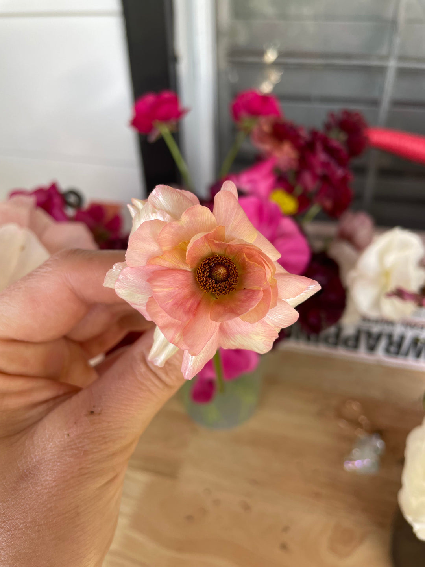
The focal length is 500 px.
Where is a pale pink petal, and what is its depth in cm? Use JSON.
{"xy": [187, 226], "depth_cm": 18.7}
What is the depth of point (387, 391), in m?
0.40
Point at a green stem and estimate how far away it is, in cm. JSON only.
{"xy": [175, 153], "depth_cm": 38.9}
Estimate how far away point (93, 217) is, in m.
0.39
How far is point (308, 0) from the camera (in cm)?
39.0
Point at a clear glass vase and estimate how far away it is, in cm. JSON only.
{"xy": [225, 403], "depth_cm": 37.5}
